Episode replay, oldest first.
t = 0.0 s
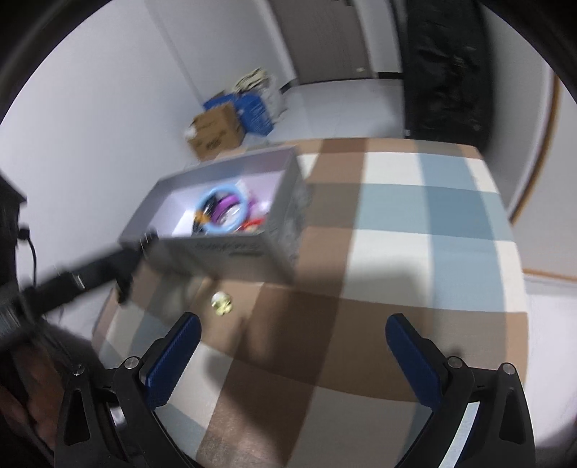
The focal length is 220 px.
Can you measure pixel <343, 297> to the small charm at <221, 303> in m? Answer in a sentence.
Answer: It's about 0.096 m.
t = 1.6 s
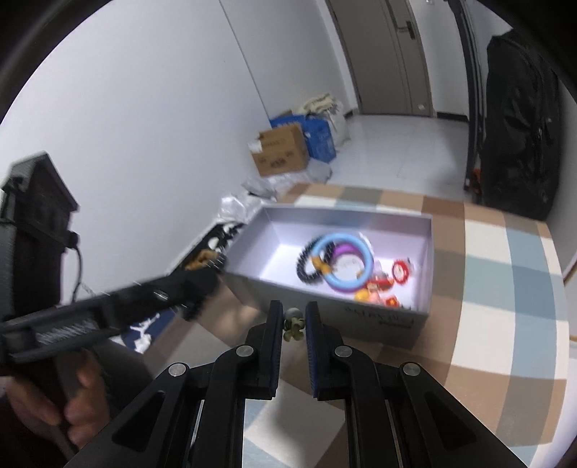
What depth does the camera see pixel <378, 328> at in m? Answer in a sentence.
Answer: The camera is 0.144 m from pixel <378, 328>.
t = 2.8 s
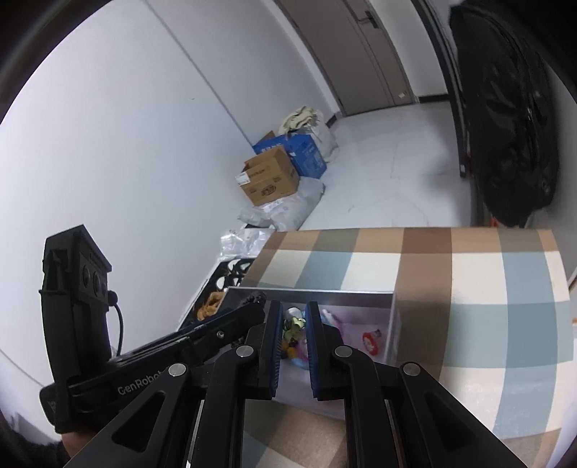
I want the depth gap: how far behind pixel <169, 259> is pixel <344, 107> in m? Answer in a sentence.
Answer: Pixel <344, 107> is 1.121 m farther back.
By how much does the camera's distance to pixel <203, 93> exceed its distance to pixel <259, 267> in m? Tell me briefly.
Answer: by 0.588 m
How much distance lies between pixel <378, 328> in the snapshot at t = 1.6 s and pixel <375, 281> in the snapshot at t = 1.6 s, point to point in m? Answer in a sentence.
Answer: It's about 0.055 m.
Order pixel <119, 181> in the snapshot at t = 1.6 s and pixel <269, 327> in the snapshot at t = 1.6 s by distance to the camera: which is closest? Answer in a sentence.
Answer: Pixel <269, 327> in the snapshot at t = 1.6 s is nearer.
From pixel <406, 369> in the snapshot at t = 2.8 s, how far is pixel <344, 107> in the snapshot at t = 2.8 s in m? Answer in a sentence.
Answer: I'd say 2.593 m.
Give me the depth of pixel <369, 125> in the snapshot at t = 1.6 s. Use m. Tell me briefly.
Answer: Depth: 1.761 m.
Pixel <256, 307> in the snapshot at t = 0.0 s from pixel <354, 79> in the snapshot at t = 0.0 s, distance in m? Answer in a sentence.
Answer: They're about 2.503 m apart.
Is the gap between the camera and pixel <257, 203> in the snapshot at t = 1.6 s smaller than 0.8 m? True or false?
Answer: False.
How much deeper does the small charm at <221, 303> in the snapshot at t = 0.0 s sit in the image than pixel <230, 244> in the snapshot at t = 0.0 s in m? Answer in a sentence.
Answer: I'd say 0.036 m.
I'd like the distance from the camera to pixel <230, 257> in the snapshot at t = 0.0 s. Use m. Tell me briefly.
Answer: 0.149 m from the camera.
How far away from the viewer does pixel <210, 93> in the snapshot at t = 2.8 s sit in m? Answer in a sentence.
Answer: The depth is 0.969 m.
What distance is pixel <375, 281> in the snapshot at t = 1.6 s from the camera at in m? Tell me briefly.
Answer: Approximately 0.190 m.
